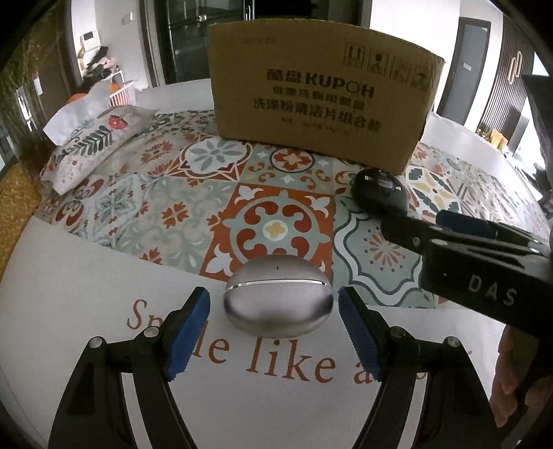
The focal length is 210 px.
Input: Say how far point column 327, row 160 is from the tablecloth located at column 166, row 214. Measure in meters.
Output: Approximately 0.177 meters
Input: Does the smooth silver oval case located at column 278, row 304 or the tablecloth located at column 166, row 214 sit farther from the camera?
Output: The tablecloth
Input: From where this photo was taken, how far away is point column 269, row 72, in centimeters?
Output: Approximately 16.1 centimeters
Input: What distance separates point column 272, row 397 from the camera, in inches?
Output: Approximately 3.9 inches
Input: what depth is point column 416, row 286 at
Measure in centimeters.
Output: Approximately 13.7 centimeters
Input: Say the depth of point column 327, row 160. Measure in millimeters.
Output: Approximately 222 millimeters
